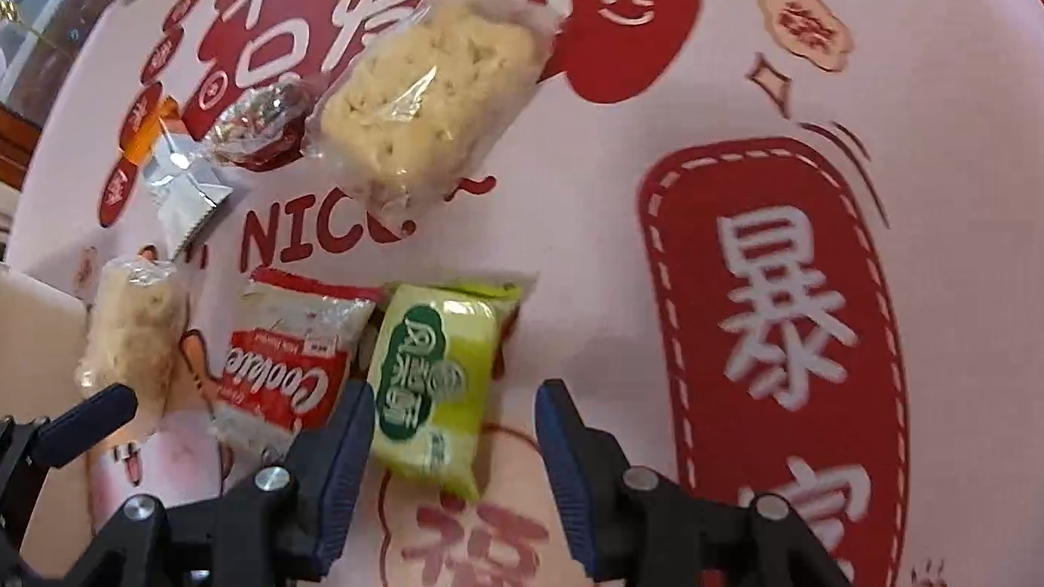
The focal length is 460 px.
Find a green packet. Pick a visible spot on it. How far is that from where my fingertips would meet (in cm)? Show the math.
Where the fingertips would meet: pixel (458, 397), depth ≈ 12.9 cm
Green packet: pixel (433, 356), depth ≈ 14.3 cm
Forward = object depth − fingertip depth = 14.3 − 12.9 = 1.4 cm
Right of the fingertips ≈ -0.8 cm
Down from the fingertips ≈ -1.0 cm
Distance = √(forward² + right² + down²) = √(1.4² + (-0.8)² + (-1.0)²) = 1.9 cm
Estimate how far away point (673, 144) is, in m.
0.15
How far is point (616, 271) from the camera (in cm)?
14.9
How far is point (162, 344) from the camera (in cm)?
19.4
